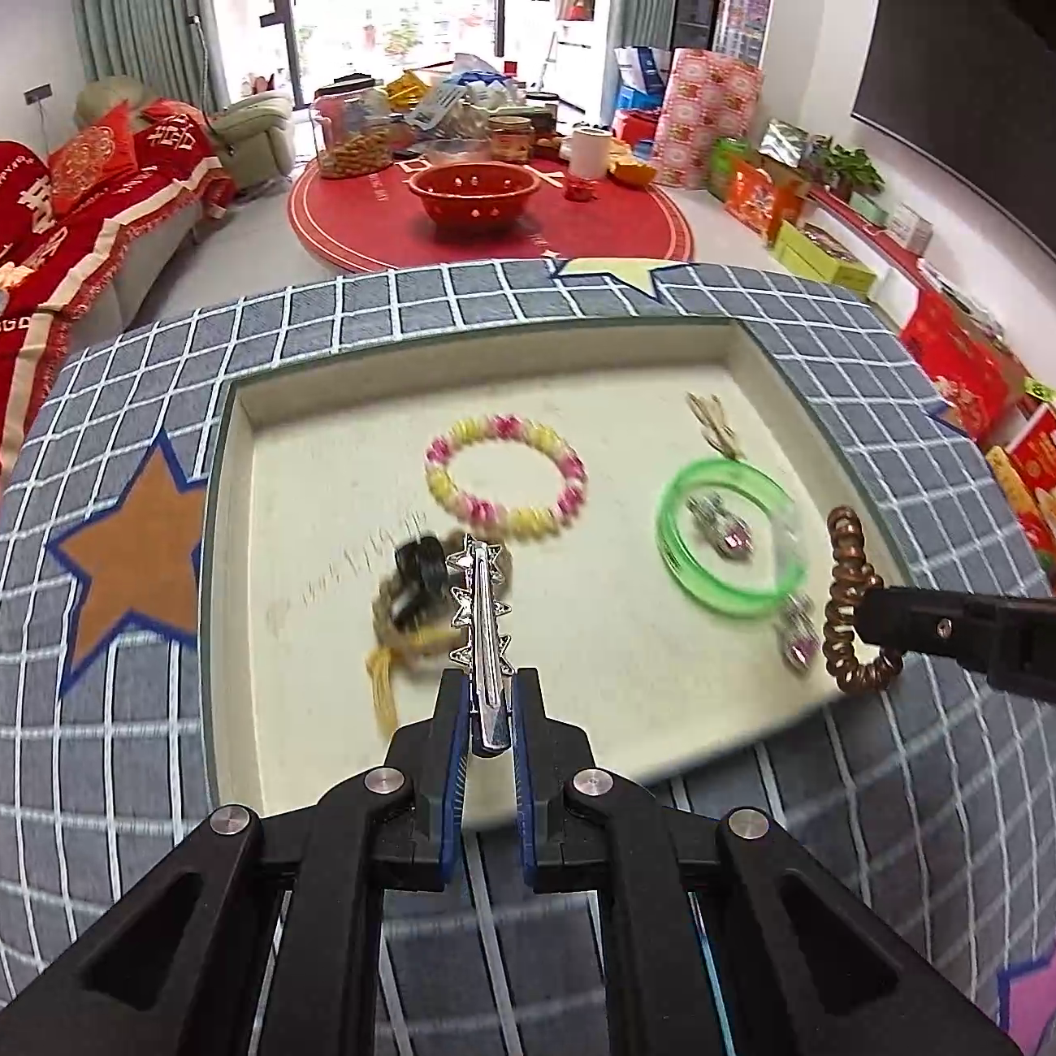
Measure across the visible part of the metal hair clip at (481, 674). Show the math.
Real size ~ 6.2 cm
Edges: (473, 537), (487, 756)
Apparent size = sqrt((487 - 473)**2 + (756 - 537)**2) = 219 px
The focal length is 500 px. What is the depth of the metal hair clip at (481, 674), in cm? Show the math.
Depth = focal length * real size / apparent size = 500 * 6.2 / 219 = 14.2 cm
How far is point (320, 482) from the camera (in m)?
0.224
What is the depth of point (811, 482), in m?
0.227
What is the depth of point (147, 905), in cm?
4.3
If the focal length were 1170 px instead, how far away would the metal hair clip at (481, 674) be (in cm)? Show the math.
Depth = focal length * real size / apparent size = 1170 * 6.2 / 219 = 33.1 cm
